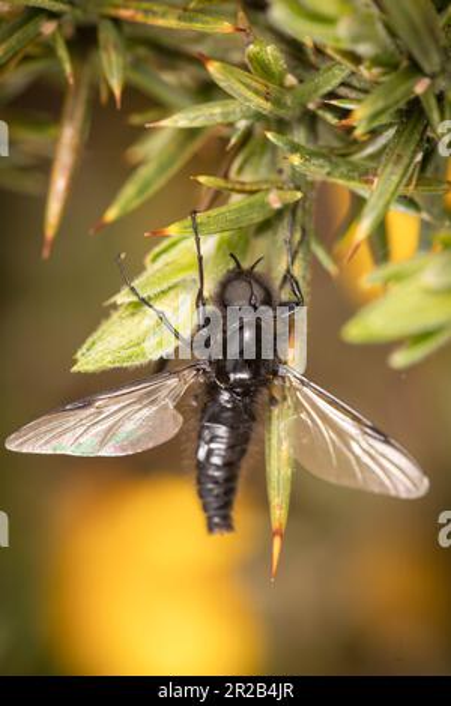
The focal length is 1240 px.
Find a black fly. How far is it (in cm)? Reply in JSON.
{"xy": [229, 410], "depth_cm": 6.2}
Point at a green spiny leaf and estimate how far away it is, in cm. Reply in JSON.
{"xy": [68, 152], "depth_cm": 5.8}
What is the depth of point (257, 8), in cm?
5.5
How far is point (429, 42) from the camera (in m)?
0.044
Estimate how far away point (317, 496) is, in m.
0.081
